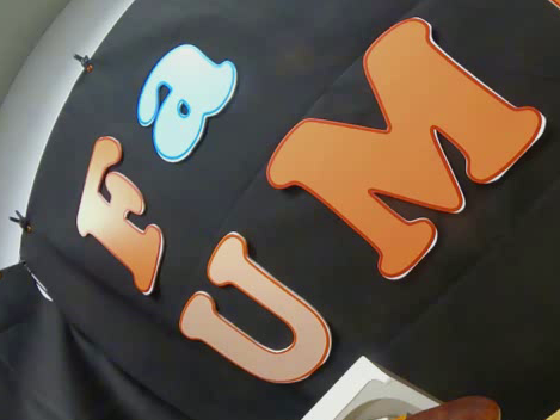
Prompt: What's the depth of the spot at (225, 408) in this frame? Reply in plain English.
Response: The depth is 81.1 centimetres.

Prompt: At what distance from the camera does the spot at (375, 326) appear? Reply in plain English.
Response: 61.7 centimetres, roughly.

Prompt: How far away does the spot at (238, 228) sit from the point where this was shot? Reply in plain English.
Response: I'd estimate 69.1 centimetres.

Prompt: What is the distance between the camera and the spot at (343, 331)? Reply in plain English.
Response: Approximately 64.5 centimetres.

